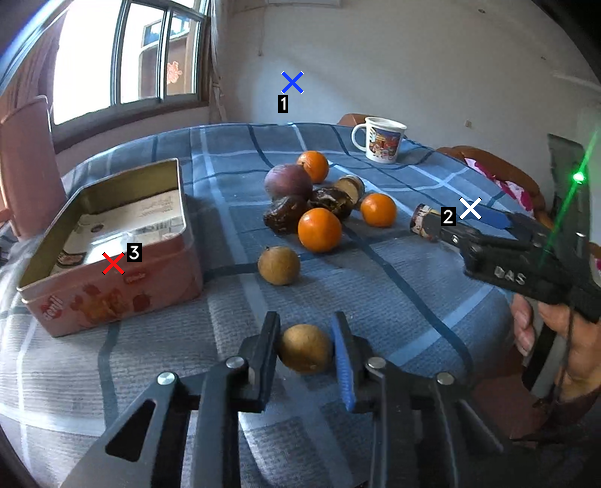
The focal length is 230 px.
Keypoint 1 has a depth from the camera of 196.7 cm.
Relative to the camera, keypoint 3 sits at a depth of 9.6 cm.
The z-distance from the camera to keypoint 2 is 20.0 cm.
